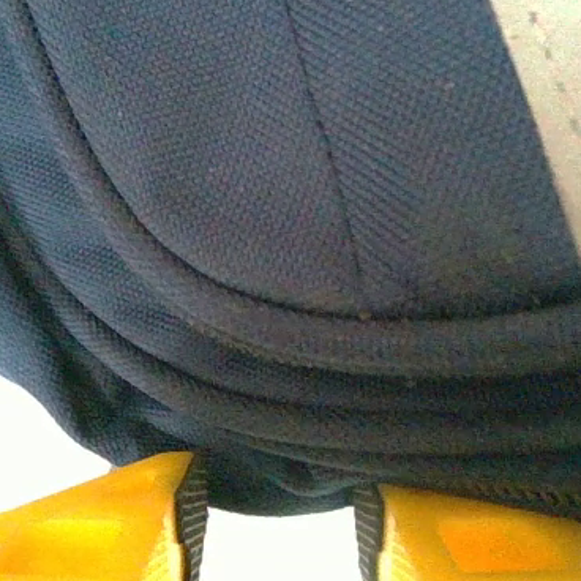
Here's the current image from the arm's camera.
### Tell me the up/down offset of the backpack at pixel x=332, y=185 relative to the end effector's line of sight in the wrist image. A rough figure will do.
Offset is 2 in up.

